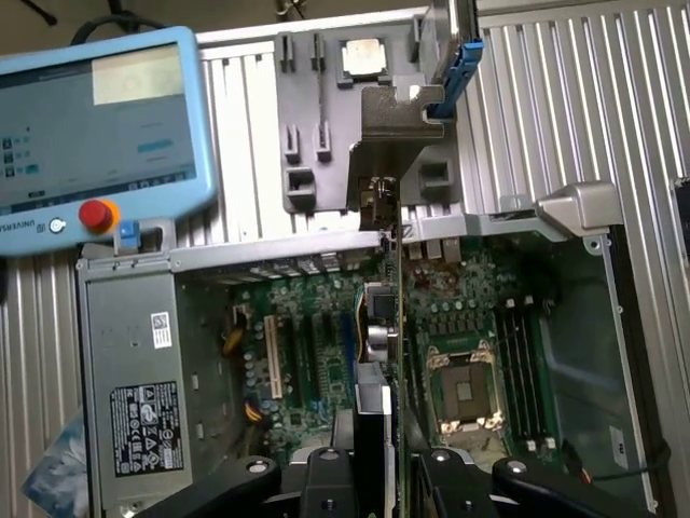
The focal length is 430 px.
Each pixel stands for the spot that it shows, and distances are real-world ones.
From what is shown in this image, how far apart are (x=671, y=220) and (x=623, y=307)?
0.852 feet

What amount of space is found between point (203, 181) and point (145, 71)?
0.15 metres

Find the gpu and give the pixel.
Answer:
(380,357)

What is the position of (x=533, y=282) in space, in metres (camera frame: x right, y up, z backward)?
(0.203, -0.019, -0.453)

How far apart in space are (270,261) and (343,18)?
0.34m

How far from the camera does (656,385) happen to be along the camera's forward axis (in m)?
0.47

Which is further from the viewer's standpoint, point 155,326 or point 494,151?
point 494,151

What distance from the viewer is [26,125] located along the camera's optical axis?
1.543 ft

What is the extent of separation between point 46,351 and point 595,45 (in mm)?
736

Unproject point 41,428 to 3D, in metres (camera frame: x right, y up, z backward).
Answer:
(-0.331, -0.181, -0.460)

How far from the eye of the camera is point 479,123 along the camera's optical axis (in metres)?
0.50

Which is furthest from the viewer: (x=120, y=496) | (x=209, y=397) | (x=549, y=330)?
(x=549, y=330)

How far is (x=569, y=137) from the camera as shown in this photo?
1.633 ft

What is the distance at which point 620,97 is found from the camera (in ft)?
1.65

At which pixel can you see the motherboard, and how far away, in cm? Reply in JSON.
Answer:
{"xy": [453, 325], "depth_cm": 45.3}

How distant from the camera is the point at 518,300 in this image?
45.4 centimetres

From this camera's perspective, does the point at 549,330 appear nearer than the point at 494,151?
Yes

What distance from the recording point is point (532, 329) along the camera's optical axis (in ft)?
1.49

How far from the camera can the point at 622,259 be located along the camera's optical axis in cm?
31.2

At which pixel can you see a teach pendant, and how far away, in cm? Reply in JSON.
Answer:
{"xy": [98, 130], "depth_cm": 46.7}
